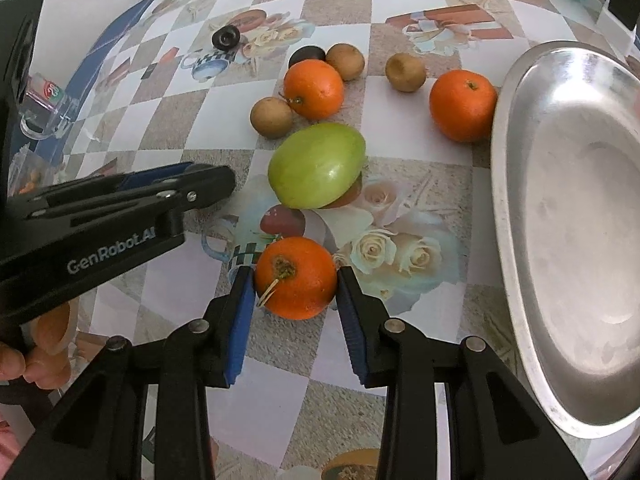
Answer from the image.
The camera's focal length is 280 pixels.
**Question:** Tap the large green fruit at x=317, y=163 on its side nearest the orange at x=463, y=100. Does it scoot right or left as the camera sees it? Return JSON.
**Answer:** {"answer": "left"}

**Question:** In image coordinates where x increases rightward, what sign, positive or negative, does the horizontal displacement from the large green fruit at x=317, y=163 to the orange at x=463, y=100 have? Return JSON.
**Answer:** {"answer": "positive"}

